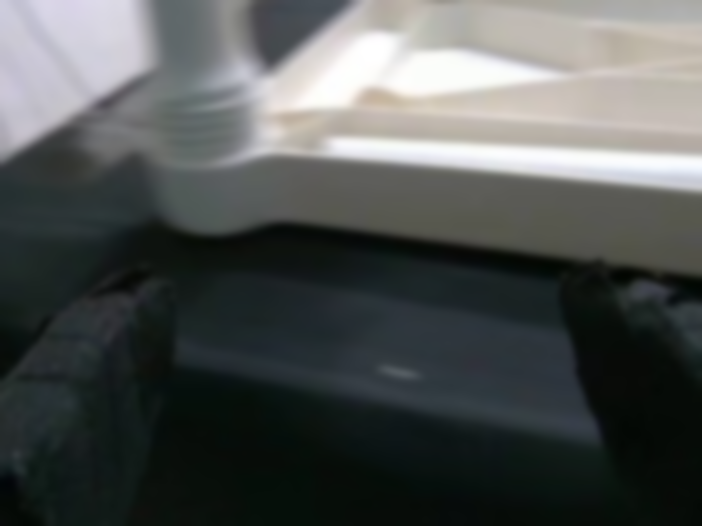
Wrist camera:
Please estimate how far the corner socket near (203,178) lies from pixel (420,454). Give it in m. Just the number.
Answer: 0.135
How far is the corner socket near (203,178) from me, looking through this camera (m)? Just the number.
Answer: 0.242
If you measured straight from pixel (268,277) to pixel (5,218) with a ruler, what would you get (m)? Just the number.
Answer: 0.141
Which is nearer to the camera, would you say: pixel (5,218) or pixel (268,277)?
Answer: pixel (268,277)
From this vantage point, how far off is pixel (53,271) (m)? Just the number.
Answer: 0.238
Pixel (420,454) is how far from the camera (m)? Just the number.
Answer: 0.179
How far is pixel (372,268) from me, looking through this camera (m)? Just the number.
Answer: 0.230
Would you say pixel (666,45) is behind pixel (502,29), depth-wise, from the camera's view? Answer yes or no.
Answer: no
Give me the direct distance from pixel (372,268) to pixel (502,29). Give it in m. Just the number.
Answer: 0.287
